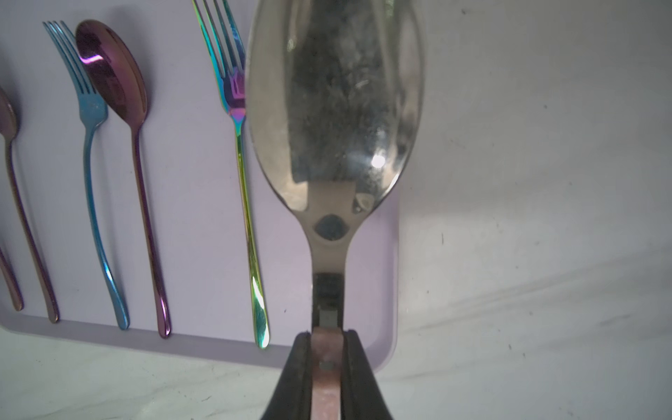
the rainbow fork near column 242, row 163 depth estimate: 15.4 centimetres
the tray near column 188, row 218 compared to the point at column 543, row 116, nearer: the point at column 543, row 116
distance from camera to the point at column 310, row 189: 8.1 centimetres
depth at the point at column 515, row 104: 12.1 centimetres
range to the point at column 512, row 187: 12.8 centimetres
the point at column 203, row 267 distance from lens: 17.7 centimetres
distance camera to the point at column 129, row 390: 22.1 centimetres
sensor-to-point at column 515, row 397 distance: 15.0 centimetres
